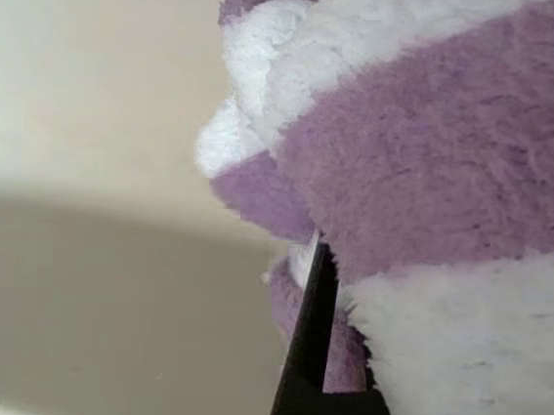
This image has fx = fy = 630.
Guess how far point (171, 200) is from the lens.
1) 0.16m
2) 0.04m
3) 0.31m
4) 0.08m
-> 3
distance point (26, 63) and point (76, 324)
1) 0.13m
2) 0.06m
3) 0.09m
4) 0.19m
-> 1
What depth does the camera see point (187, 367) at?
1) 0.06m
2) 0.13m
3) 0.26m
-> 3
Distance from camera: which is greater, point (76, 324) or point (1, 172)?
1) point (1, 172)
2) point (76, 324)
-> 1
